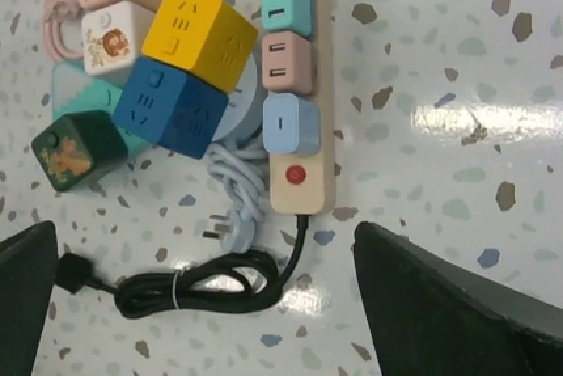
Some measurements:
A person stands opposite the camera, facing it. Is 'reach right from the yellow cube at (200, 37)' the right advice for getting the long beige power strip? No.
Sweeping your eyes across the image from left to right, which do you reach first, the long beige power strip or the yellow cube at (200, 37)? The yellow cube.
Scanning the gripper left-to-right across the camera view, does it line up with the light blue plug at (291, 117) before or after crossing where it is now? After.
After applying np.flipud to the image, which would appear higher, the light blue plug or the yellow cube at (200, 37)? The light blue plug.
From the camera's view, which side of the light blue plug, right or left, is farther from the gripper? Right.
